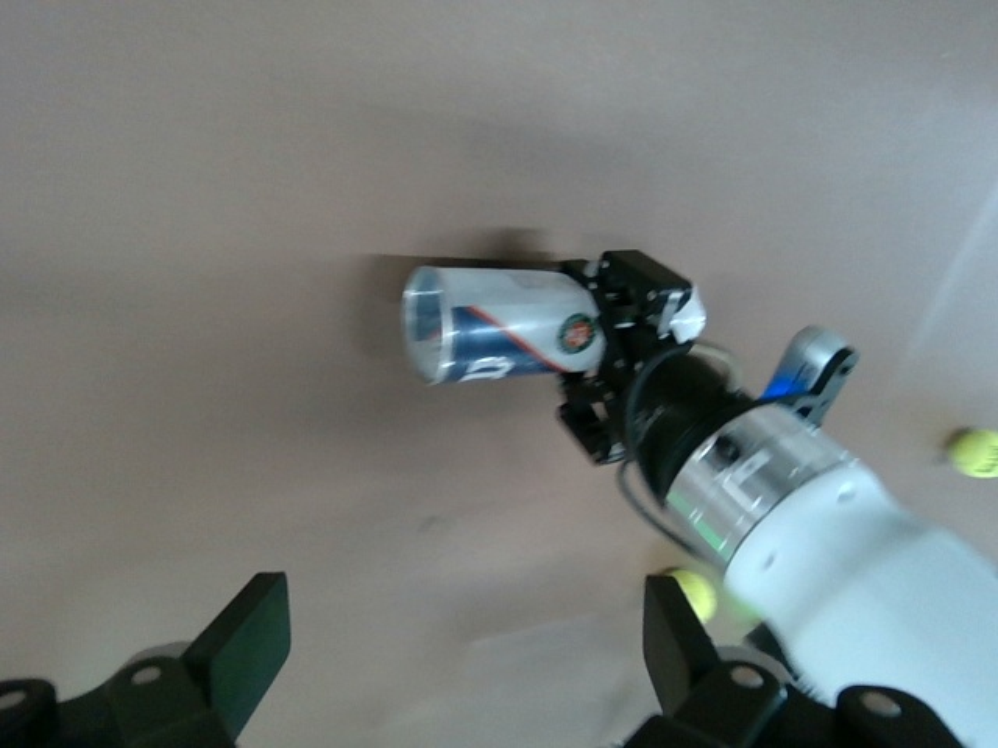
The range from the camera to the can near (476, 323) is thirty-five centimetres.
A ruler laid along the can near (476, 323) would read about twelve centimetres.
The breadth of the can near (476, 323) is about seven centimetres.
